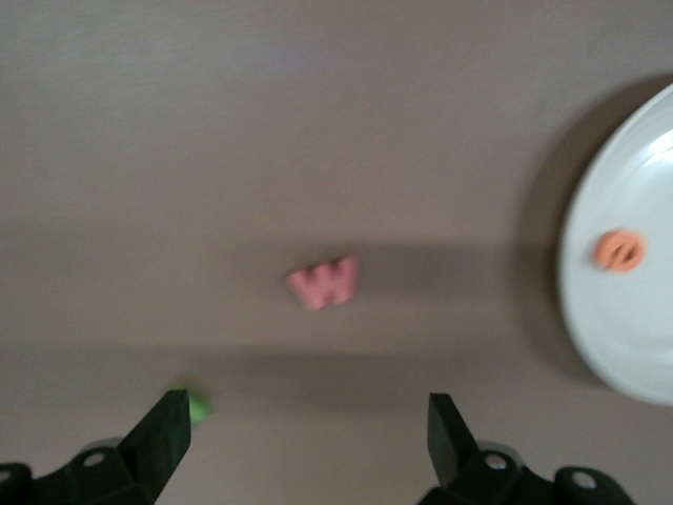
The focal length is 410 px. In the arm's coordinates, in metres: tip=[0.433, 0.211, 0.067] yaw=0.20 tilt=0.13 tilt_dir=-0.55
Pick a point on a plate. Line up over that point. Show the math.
Plate: at (617, 312)
Spot straight below the gripper: (306, 330)
Offset right in the picture ≈ 0.190 m
Offset up in the picture ≈ 0.003 m
Picture right, in the arm's axes = (cos(yaw), sin(yaw)) = (cos(0.20), sin(0.20)) = (0.980, 0.199)
Picture up, in the arm's axes = (-sin(yaw), cos(yaw)) = (-0.199, 0.980)
Move = offset right · picture right + offset up · picture up = 0.190 · (0.980, 0.199) + 0.003 · (-0.199, 0.980) = (0.186, 0.041) m
New position = tip + move = (0.433, 0.211) + (0.186, 0.041) = (0.619, 0.252) m
Length of the move = √(0.186² + 0.041²) = 0.190 m
Lined up before moving (within 0.02 m)? 0.190 ≥ 0.02, so no
